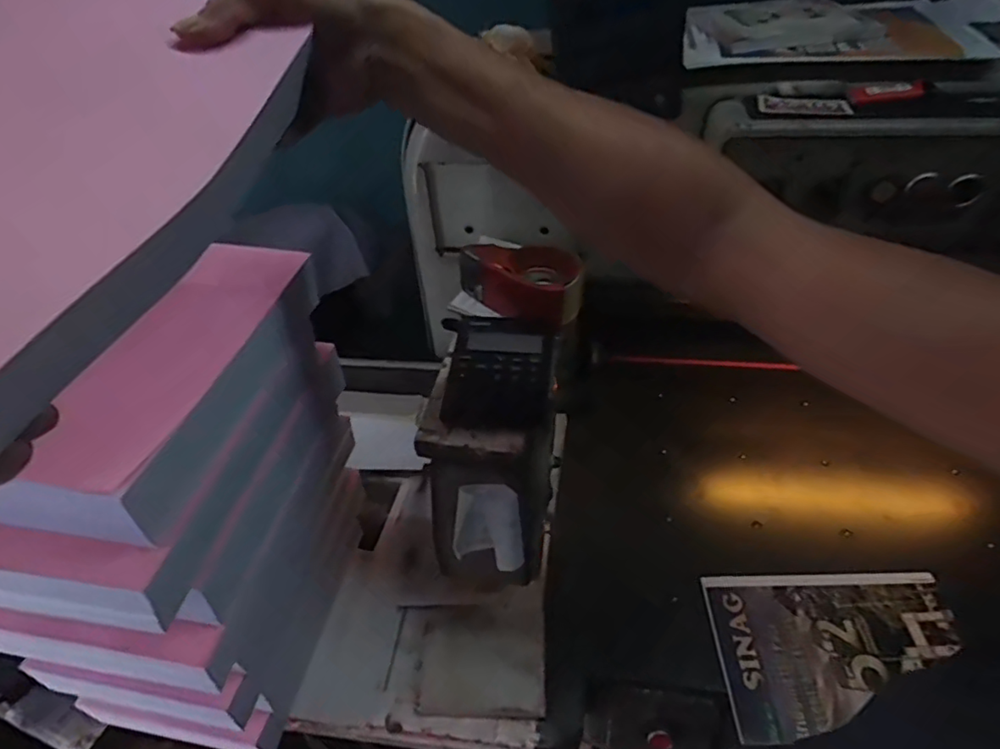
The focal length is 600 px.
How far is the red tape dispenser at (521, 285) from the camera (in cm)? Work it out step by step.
Endpoints: (459, 275), (582, 290)
True span: about 14.5 cm
Span in pixels = sqrt((582 - 459)^2 + (290 - 275)^2) = 124 px
Distance = focal length * true span / span in pixels = 600 * 14.5 / 124 = 70.2 cm
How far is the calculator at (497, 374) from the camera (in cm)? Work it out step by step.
Endpoints: (446, 377), (554, 377)
True span: about 11.3 cm
Span in pixels = 554 - 446 = 108 px
Distance = focal length * true span / span in pixels = 600 * 11.3 / 108 = 62.8 cm
